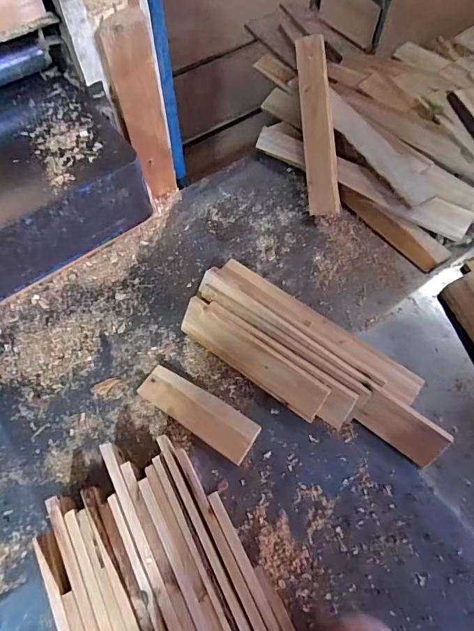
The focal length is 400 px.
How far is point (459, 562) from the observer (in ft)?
1.87

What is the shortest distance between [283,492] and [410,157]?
70.9cm

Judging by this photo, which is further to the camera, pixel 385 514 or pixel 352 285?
pixel 352 285

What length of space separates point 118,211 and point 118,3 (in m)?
0.28

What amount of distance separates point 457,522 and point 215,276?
531 millimetres

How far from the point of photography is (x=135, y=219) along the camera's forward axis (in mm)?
642

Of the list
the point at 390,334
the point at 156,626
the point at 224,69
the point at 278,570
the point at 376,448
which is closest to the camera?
the point at 156,626

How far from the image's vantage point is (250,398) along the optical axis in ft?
2.22

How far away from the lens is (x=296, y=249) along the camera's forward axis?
824 millimetres

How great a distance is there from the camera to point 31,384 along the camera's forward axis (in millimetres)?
684

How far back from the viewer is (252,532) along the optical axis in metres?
0.59

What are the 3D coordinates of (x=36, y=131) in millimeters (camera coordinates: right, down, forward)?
(-291, -267, 587)

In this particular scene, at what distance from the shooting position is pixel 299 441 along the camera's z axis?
0.64 meters

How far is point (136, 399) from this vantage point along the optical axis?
67.8cm

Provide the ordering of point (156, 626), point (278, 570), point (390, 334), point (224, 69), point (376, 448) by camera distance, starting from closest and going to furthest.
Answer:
1. point (156, 626)
2. point (278, 570)
3. point (376, 448)
4. point (390, 334)
5. point (224, 69)

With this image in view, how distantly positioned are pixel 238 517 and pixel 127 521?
0.16m

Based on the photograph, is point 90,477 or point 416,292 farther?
point 416,292

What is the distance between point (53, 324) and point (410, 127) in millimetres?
883

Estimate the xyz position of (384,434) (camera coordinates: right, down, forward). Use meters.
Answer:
(0.231, 0.188, 0.635)

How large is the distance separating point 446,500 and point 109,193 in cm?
67.0

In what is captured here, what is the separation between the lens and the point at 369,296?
2.512 feet

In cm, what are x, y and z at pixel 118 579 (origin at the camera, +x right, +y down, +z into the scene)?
(-14.7, 32.8, 50.2)
